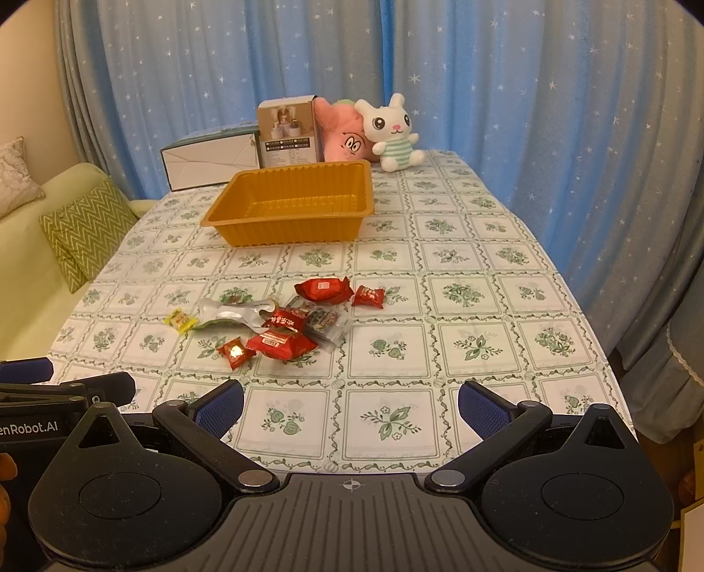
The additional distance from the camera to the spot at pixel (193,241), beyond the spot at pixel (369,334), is 19 centimeters.
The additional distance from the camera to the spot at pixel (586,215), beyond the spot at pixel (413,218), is 34 centimeters.
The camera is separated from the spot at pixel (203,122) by 101 centimeters.
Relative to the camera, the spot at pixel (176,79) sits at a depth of 90 centimeters.
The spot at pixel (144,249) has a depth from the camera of 56 centimeters.
